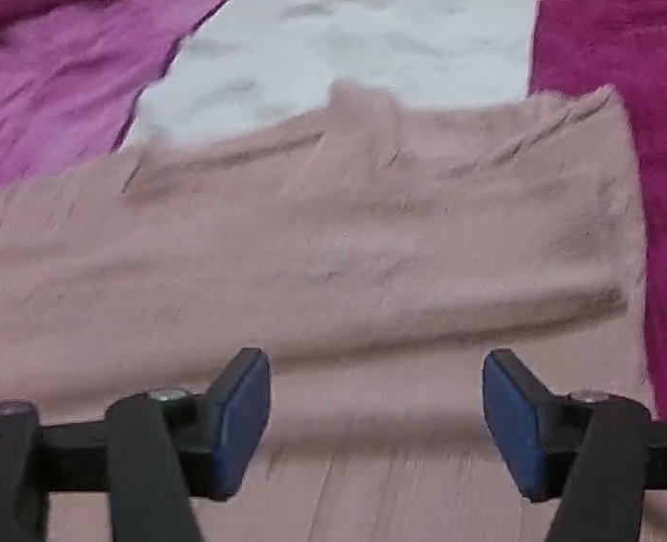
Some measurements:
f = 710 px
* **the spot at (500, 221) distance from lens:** 0.31 m
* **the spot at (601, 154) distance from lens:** 0.31 m
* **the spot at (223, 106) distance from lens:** 0.47 m
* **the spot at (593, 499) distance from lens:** 0.07 m
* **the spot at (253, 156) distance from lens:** 0.41 m
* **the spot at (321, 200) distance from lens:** 0.35 m
